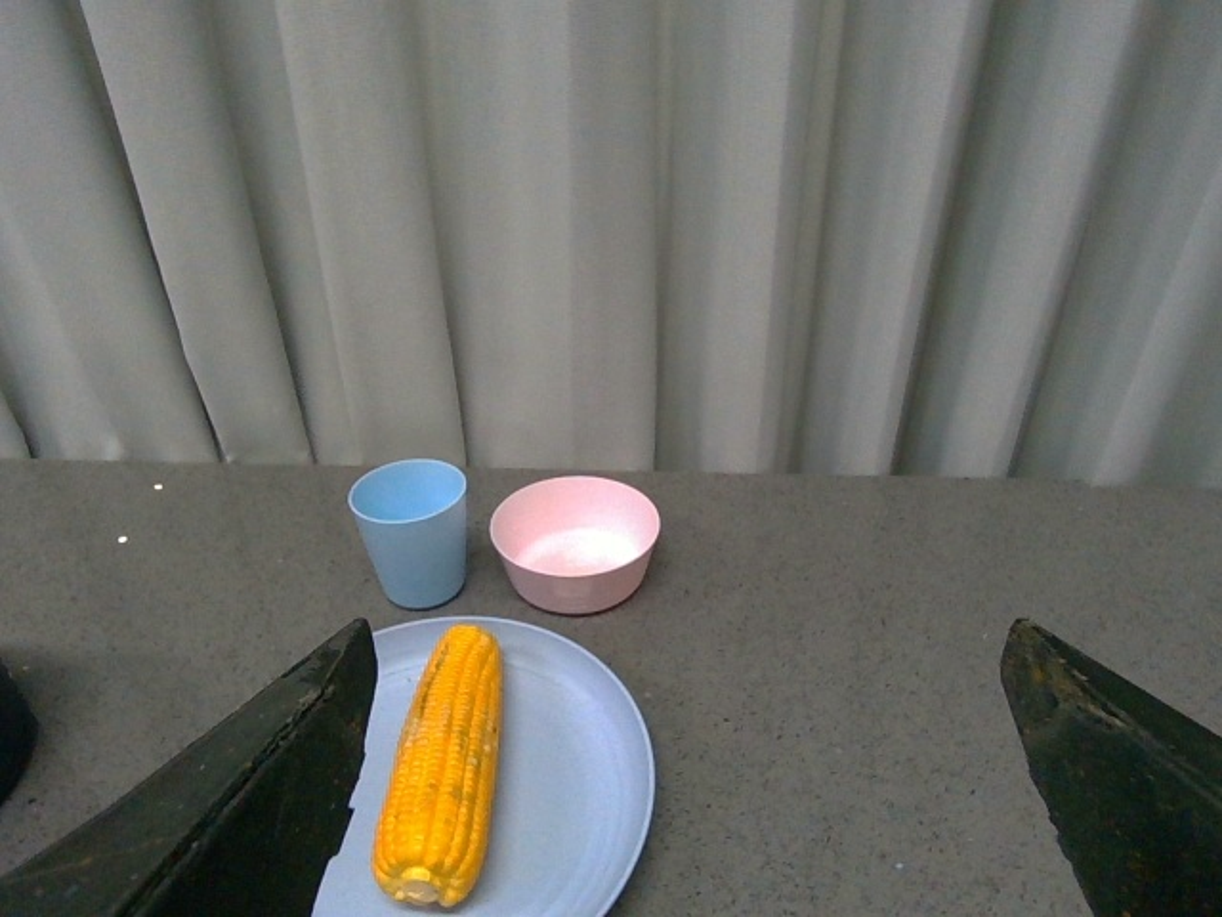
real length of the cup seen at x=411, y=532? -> ~10.3 centimeters
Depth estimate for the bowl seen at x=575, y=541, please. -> ~58.4 centimeters
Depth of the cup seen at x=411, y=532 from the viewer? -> ~48.3 centimeters
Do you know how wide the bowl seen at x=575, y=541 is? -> ~11.2 centimeters
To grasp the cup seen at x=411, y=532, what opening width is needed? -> ~6.8 centimeters
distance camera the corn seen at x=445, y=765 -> ~35.4 centimeters
